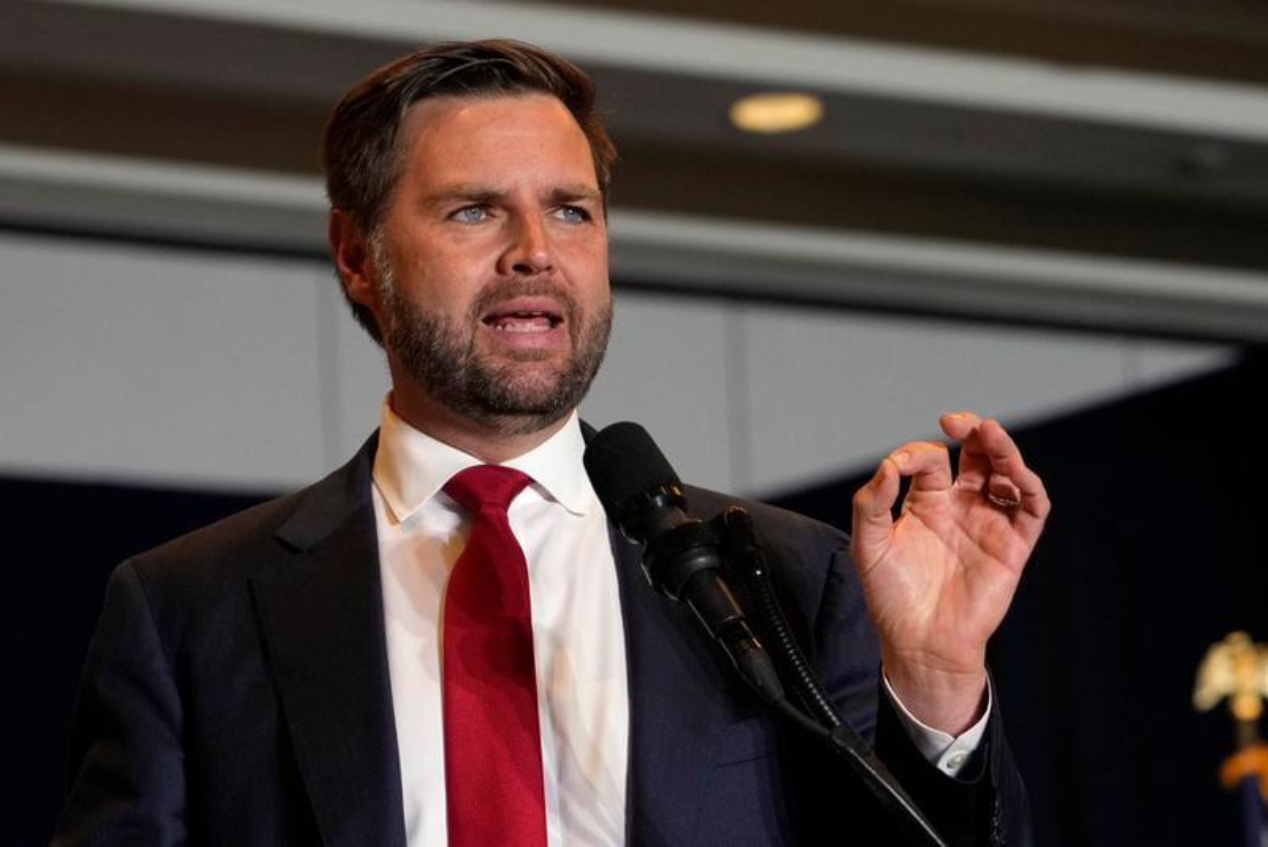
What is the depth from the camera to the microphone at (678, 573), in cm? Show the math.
Edges: (602, 430), (771, 700)
True size across the view ≈ 22.4 cm
Size in pixels = sqrt((771 - 602)^2 + (700 - 430)^2) = 319 px
Focal length ≈ 4730 px
Depth = focal length * true size / size in pixels = 4730 * 22.4 / 319 = 332.1 cm
